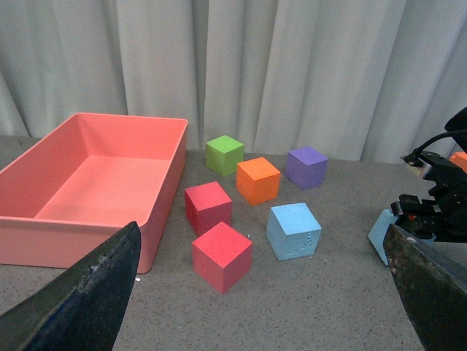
the red block at <222, 251> est. width	84 mm
the orange block at <258, 178> est. width	83 mm
depth of the red block at <222, 251>	380 mm
depth order the plain blue block at <292, 229> vs the orange block at <258, 178> - farther	the orange block
